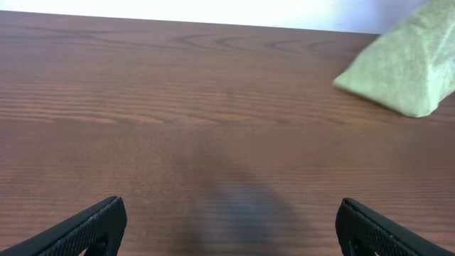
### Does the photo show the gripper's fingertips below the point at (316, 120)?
Yes

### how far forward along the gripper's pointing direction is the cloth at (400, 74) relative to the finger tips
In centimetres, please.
Roughly 29.9 centimetres

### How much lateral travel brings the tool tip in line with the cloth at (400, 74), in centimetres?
27.6 centimetres right

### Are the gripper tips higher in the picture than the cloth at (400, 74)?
No

